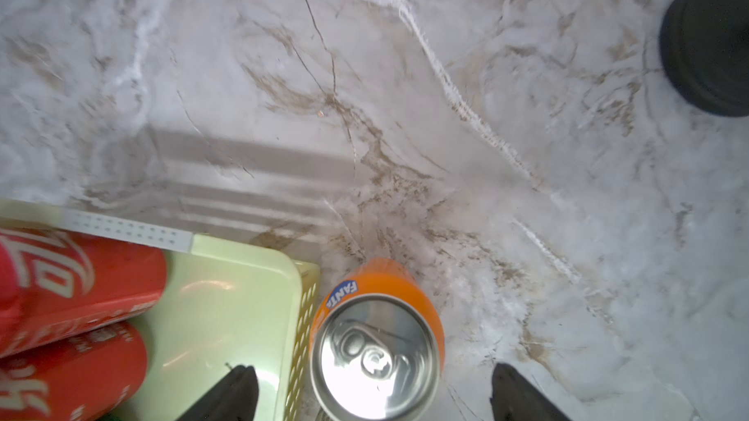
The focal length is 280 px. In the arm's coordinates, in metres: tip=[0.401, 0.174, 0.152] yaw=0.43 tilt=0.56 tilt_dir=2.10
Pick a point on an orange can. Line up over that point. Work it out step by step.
Orange can: at (376, 336)
Spot straight below the gripper: (379, 354)
Offset right in the image ~ -0.002 m
Offset up in the image ~ 0.006 m
Image right, in the arm's axes = (cos(yaw), sin(yaw)) = (cos(0.43), sin(0.43)) = (0.909, 0.417)
Image up, in the arm's axes = (-sin(yaw), cos(yaw)) = (-0.417, 0.909)
Move = offset right * image right + offset up * image up = -0.002 * (0.909, 0.417) + 0.006 * (-0.417, 0.909) = (-0.004, 0.005) m
Goal = tip + move = (0.401, 0.174) + (-0.004, 0.005) = (0.397, 0.179) m
Distance to move = sqrt((-0.004)**2 + 0.005**2) = 0.006 m
Already lined up (within 0.02 m)? 0.006 < 0.02, so yes
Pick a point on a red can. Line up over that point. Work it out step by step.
Red can: at (66, 283)
Spot straight below the gripper: (379, 354)
Offset right in the image ~ -0.173 m
Offset up in the image ~ 0.022 m
Image right, in the arm's axes = (cos(yaw), sin(yaw)) = (cos(0.43), sin(0.43)) = (0.909, 0.417)
Image up, in the arm's axes = (-sin(yaw), cos(yaw)) = (-0.417, 0.909)
Move = offset right * image right + offset up * image up = -0.173 * (0.909, 0.417) + 0.022 * (-0.417, 0.909) = (-0.166, -0.052) m
Goal = tip + move = (0.401, 0.174) + (-0.166, -0.052) = (0.235, 0.122) m
Distance to move = sqrt((-0.166)**2 + (-0.052)**2) = 0.174 m
Already lined up (within 0.02 m)? 0.174 >= 0.02, so no
